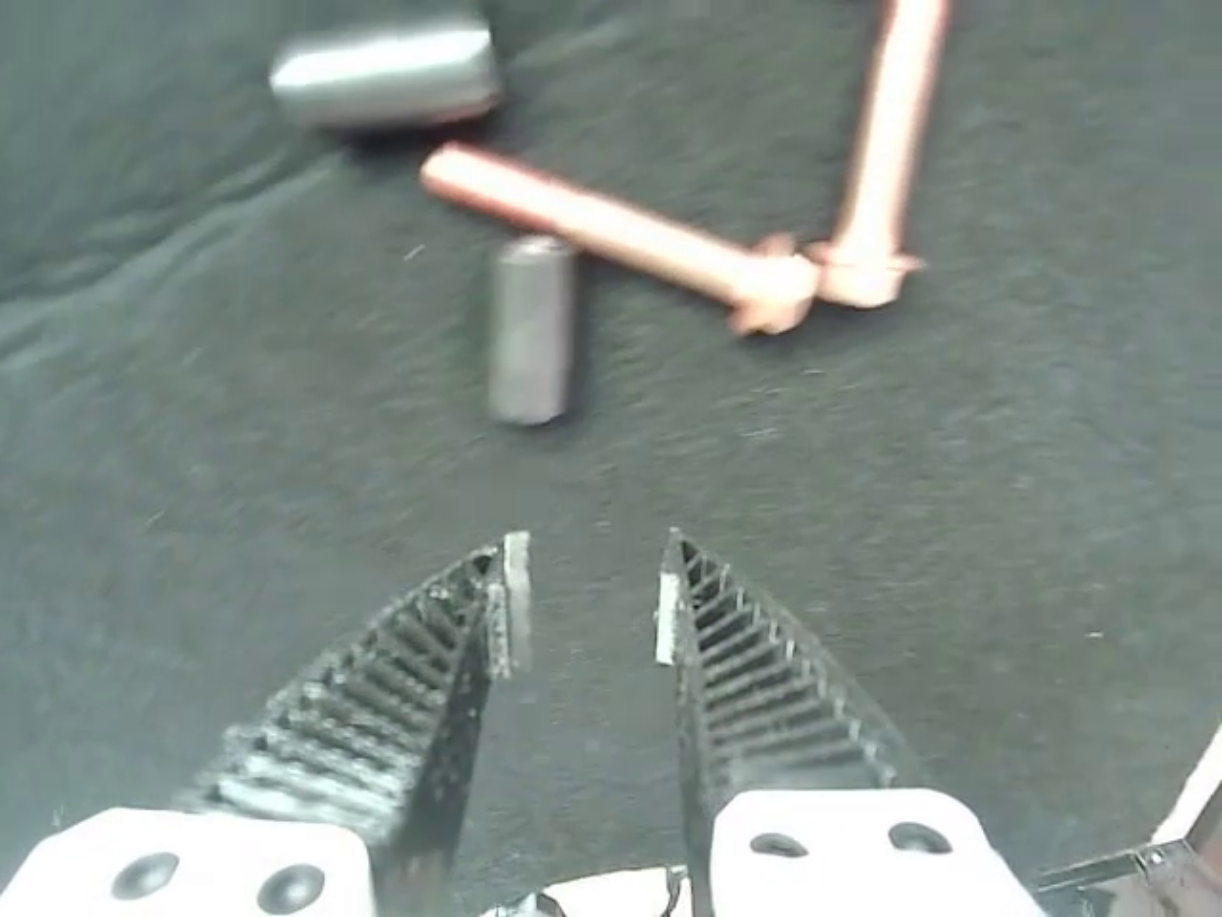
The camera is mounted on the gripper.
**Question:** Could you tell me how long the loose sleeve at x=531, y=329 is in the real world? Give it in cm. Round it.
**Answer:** about 4 centimeters

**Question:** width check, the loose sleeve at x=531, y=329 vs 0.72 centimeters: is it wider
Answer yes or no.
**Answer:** yes

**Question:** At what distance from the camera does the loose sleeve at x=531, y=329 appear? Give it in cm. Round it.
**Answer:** about 17 centimeters

